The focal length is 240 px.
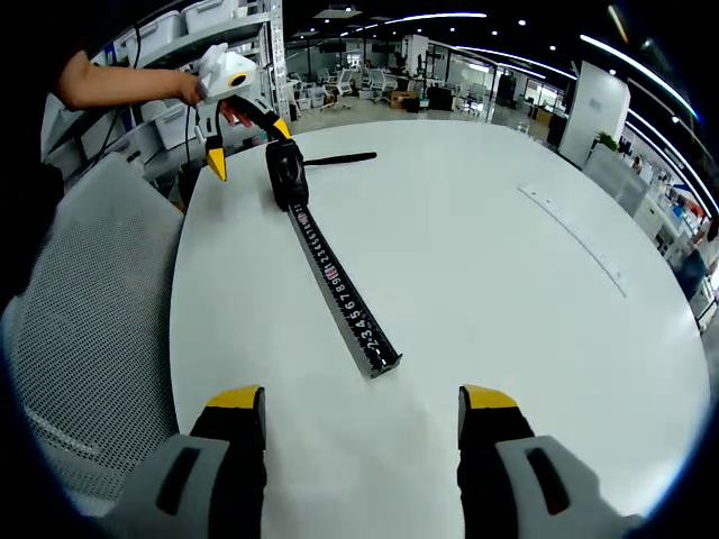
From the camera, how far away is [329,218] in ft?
0.953

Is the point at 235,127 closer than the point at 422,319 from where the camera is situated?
No

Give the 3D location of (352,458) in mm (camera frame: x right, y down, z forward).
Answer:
(-8, 126, 132)

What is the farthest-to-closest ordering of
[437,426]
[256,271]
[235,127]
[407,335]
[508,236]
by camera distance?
[235,127] > [508,236] > [256,271] > [407,335] > [437,426]

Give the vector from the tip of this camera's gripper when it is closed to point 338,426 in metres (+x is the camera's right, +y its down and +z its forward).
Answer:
(-0.021, 0.045, 0.022)

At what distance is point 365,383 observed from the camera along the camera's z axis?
6.65 inches

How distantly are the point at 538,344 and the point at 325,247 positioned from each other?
9.39 inches

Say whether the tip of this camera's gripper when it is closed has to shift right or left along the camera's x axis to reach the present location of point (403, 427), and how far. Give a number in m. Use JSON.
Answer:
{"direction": "right", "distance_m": 0.025}

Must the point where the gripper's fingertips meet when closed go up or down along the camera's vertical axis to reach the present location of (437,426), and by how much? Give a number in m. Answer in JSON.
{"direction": "down", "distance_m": 0.047}

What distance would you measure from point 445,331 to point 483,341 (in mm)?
37

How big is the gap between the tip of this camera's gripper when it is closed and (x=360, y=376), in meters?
0.049

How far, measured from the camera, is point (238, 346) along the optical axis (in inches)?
7.27

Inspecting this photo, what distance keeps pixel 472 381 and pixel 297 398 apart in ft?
0.454

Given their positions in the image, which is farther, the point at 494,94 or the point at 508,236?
the point at 494,94

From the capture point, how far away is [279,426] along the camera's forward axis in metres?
0.145

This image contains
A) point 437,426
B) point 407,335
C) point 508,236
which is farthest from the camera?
point 508,236

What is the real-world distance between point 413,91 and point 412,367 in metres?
5.243

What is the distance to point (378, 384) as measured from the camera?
0.168 m

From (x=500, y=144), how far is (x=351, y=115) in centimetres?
365.4

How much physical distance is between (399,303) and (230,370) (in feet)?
0.528

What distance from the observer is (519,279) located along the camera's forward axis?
0.230 metres

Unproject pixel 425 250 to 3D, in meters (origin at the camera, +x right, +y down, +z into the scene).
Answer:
(0.068, -0.030, 0.254)

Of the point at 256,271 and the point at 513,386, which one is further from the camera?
the point at 256,271

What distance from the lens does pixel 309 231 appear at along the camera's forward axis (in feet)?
0.869

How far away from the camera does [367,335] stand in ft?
0.595

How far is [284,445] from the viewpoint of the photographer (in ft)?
0.446

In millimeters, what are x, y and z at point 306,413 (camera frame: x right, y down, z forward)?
(-42, 100, 153)
